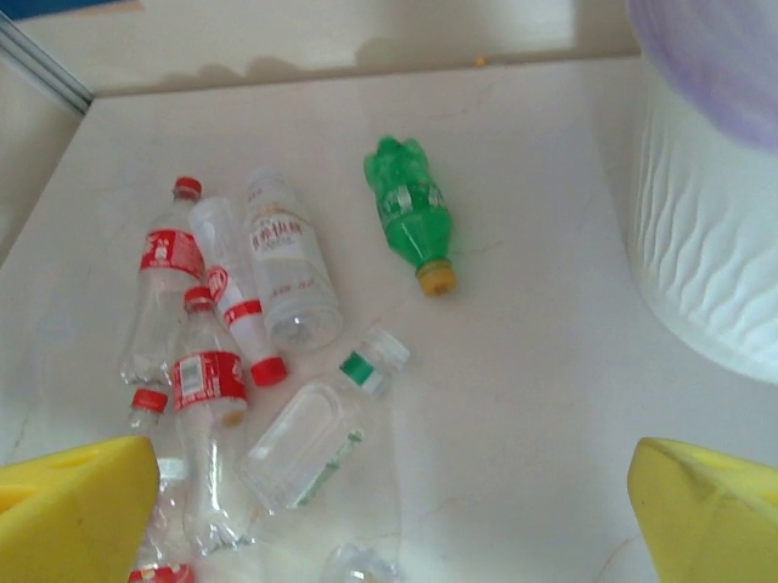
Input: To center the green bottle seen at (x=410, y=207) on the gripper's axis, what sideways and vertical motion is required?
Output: 1.6cm to the right, 4.7cm down
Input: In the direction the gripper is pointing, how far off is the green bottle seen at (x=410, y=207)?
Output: 32.9cm
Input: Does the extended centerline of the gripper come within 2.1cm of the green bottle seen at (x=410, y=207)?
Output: No
